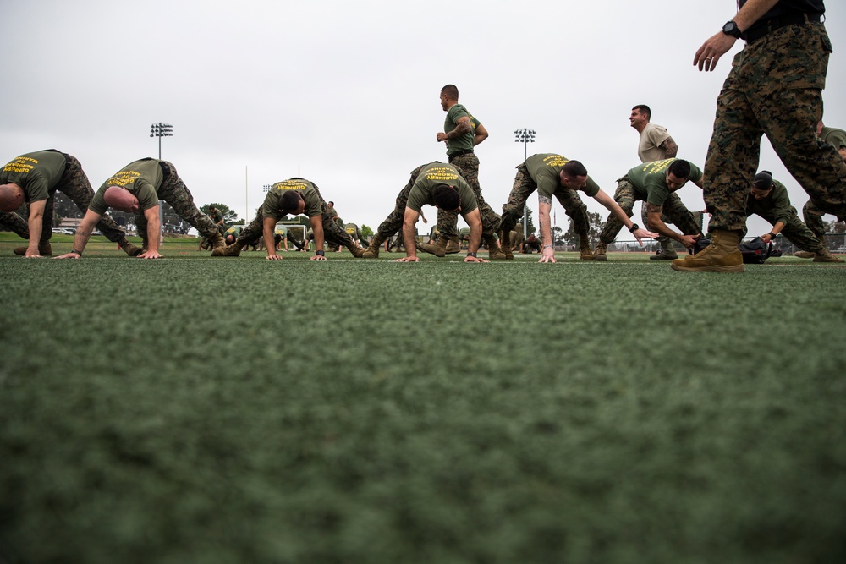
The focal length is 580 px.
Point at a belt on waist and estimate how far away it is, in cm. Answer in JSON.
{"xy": [778, 24], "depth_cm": 281.2}
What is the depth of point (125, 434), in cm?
129.9
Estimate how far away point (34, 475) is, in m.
1.24
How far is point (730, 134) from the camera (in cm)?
303.0
